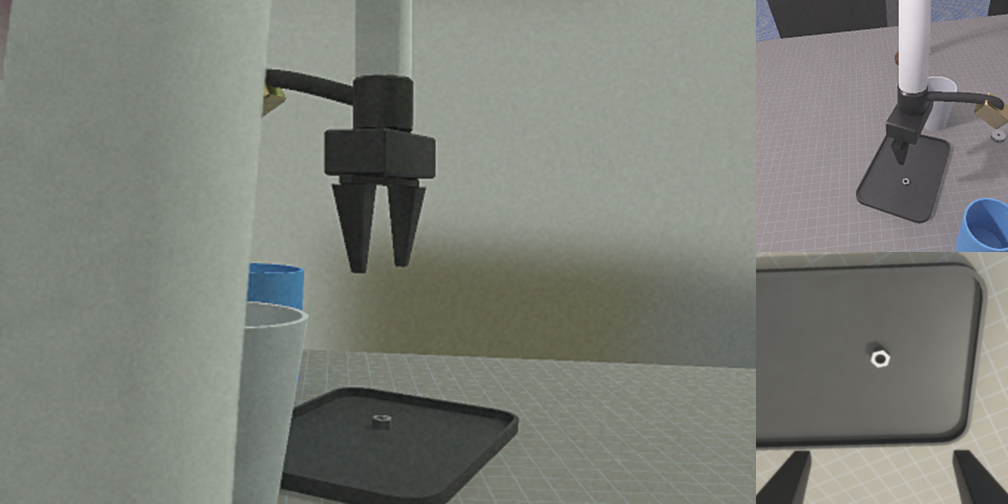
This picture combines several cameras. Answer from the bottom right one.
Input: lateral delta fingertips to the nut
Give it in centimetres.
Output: To be in line with the nut, the fingertips should slide 0.1 centimeters to the left.
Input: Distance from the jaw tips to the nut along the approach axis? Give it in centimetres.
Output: The remaining forward travel before the fingers are even with the nut is 11.2 centimeters.
